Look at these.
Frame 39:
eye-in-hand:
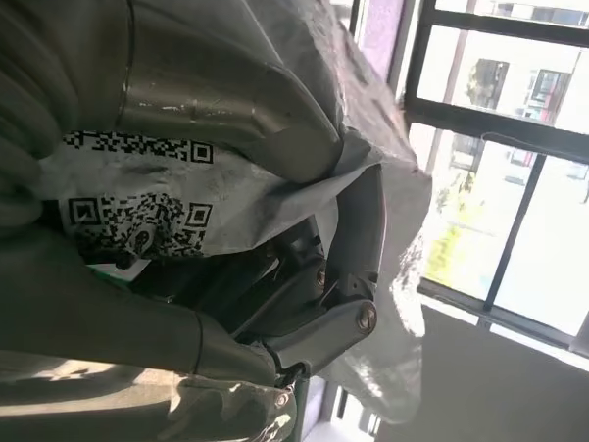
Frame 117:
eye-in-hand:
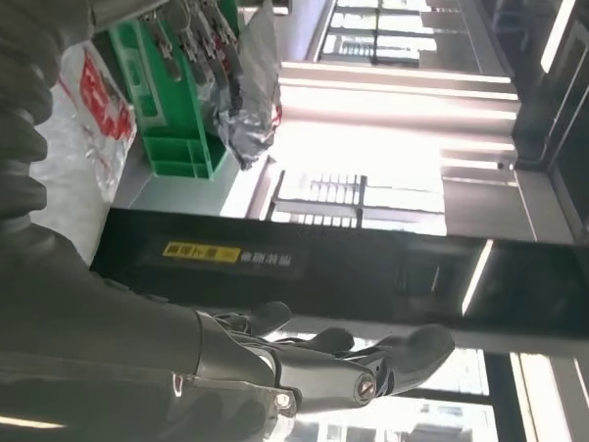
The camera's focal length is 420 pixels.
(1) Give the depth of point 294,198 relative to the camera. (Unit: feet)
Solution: 12.2
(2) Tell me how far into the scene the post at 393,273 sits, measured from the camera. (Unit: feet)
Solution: 1.5
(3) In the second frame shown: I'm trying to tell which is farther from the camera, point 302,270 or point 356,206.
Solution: point 356,206
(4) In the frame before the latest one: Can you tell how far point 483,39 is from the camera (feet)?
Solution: 7.9
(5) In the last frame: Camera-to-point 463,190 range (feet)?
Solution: 8.1
